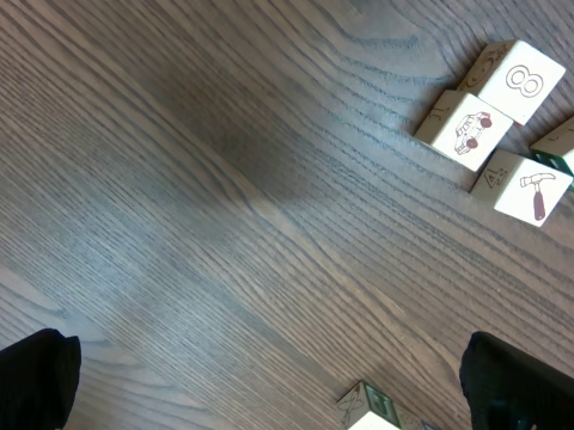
Teleop here, how wide is the numbered cube located at (x=514, y=75) so I can set the jaws?
[A] 0.093 m
[B] 0.038 m
[C] 0.059 m
B
Tell me the distance from the camera to the numbered cube located at (x=514, y=75).
[A] 0.097 m
[B] 0.185 m
B
